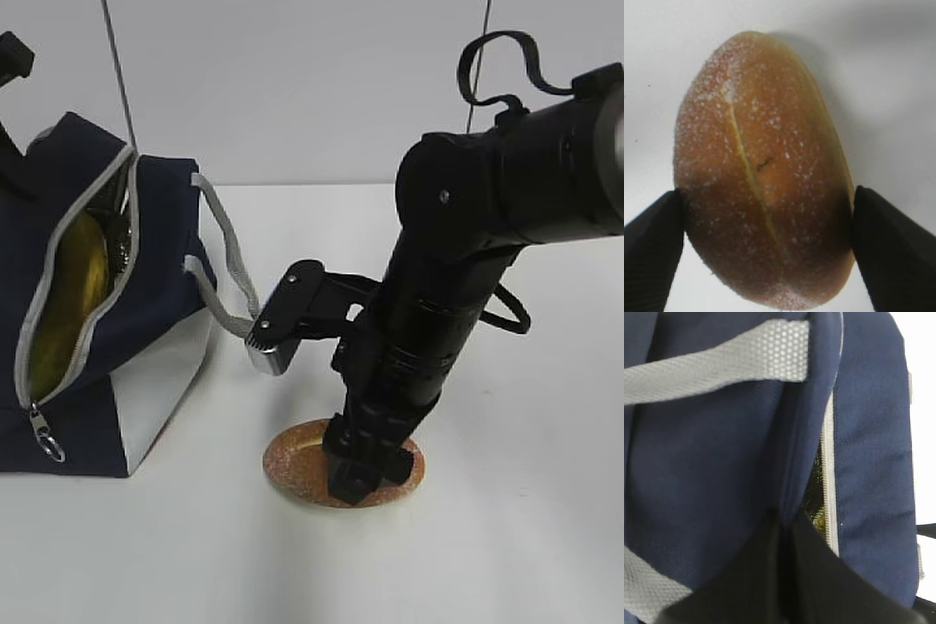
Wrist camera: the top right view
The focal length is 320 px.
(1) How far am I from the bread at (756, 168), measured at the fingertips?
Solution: 1.0 inches
